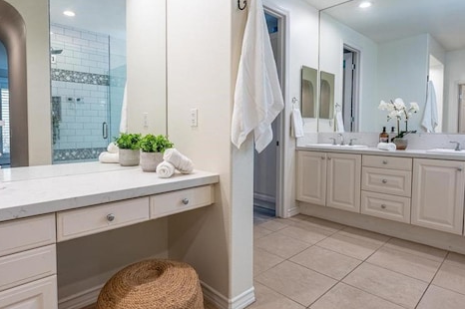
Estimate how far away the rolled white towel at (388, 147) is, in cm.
297.6
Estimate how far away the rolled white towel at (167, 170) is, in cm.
154.7
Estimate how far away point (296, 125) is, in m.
3.297
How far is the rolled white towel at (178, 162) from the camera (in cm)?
159.5
